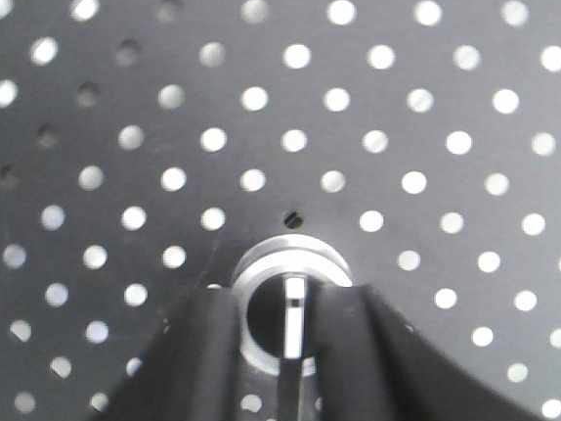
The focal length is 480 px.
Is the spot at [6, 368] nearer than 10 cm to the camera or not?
No.
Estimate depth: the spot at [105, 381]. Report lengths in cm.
From where the picture was taken, the spot at [105, 381] is about 15.5 cm away.
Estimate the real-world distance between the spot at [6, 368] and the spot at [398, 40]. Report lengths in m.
The estimated distance from the spot at [398, 40] to the spot at [6, 368] is 0.154 m.
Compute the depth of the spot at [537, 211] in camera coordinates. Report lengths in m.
The spot at [537, 211] is at a depth of 0.145 m.
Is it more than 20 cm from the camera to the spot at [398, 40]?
No.
